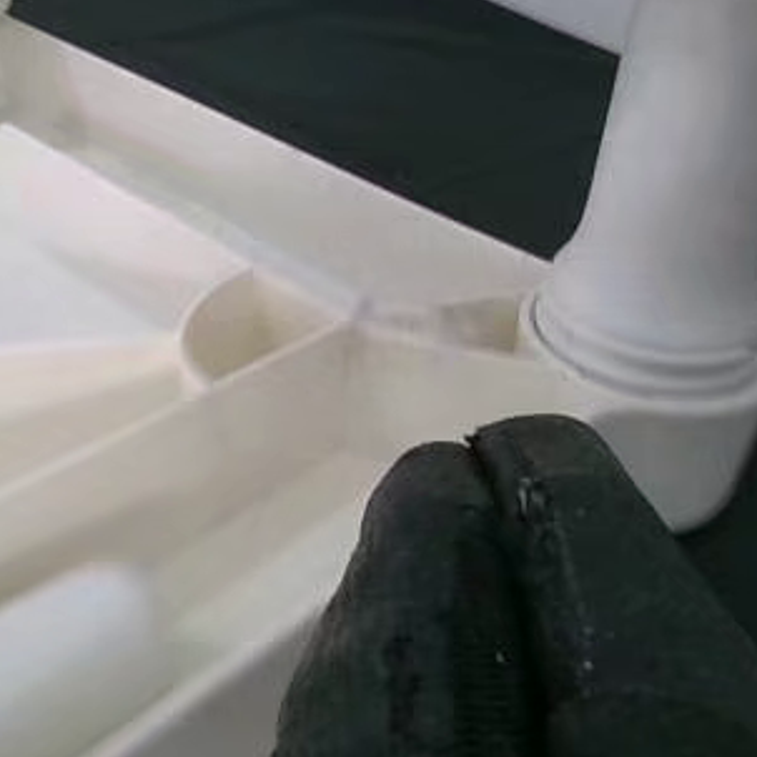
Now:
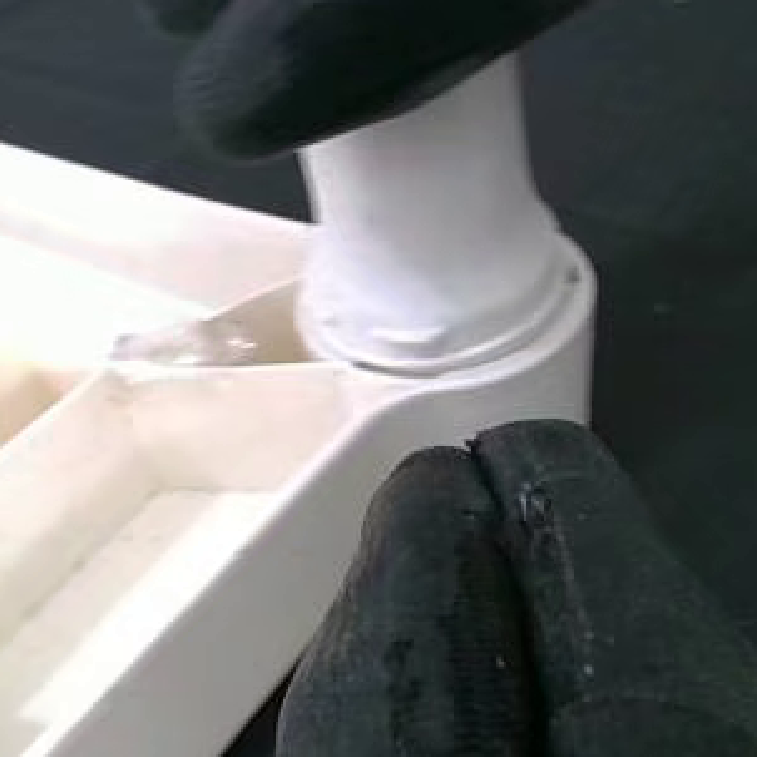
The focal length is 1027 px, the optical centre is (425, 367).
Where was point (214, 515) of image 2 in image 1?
hidden
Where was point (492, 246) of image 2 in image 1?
[727, 305]
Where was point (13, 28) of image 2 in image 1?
[206, 31]
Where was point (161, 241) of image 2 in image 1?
[370, 239]
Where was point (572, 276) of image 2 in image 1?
out of view
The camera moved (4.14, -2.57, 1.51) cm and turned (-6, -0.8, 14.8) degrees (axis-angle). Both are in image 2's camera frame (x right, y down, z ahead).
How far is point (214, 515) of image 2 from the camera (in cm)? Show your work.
In image 1: hidden, so can't triangulate
Depth by eye ~ 20.2 cm
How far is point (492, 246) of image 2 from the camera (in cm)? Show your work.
In image 1: (727, 305)
Lens distortion: small
Without the rotation = (727, 305) rotated by (6, 0.8, -14.8) degrees = (707, 118)
Disparity in x = 707 - 492 = 215 px
Pixels from centre = 707 - 425 = 282 px
Depth = (focal length * move right - pixels from centre * move ahead) / disparity = (1027 * 4.14 - 282 * 1.51) / 215 = (4251.78 - 425.82) / 215 = 3825.96 / 215 = 17.8 cm
